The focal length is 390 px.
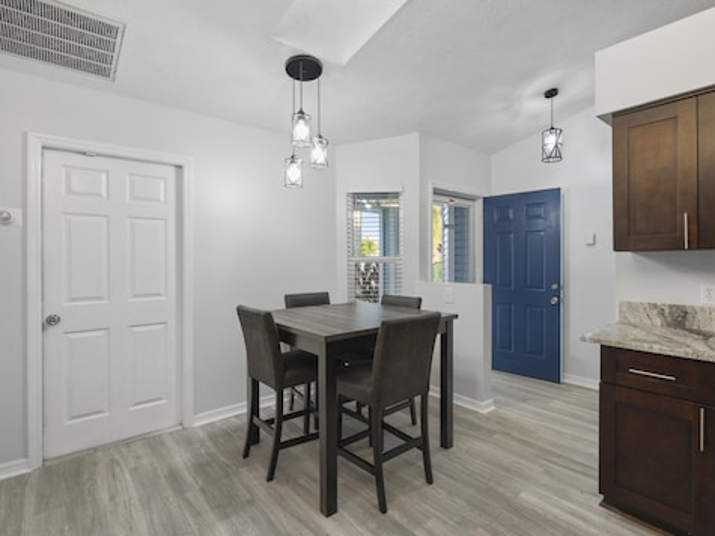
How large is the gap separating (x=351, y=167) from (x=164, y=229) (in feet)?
5.74

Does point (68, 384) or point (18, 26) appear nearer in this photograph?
point (18, 26)

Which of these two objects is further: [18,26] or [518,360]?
[518,360]

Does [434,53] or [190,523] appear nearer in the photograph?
[190,523]

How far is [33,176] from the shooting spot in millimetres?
2615

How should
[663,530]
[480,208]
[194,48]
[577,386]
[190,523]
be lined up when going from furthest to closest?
[480,208] > [577,386] > [194,48] > [190,523] > [663,530]

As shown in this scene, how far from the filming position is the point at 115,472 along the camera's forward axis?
2608mm

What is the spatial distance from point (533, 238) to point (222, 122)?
3.18 metres

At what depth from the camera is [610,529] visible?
177 centimetres

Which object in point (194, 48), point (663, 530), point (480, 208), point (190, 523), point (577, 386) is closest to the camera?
point (663, 530)

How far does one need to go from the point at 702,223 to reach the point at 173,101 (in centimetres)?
341

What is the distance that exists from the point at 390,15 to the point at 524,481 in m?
2.83

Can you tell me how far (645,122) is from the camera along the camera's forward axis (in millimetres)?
1941

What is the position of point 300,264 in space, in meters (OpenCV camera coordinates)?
(-0.50, -0.04, 3.72)

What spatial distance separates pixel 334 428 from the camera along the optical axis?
2086mm

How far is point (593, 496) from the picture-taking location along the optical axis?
6.60ft

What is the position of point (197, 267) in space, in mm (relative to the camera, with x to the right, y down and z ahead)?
(-1210, -11, 3200)

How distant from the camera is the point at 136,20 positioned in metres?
2.23

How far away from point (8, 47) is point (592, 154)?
4393 millimetres

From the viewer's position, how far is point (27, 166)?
260 centimetres

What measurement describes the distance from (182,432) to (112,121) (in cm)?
228

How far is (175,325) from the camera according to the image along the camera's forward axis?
10.5 feet

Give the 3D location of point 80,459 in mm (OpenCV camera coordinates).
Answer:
(-1762, 1236, 2769)
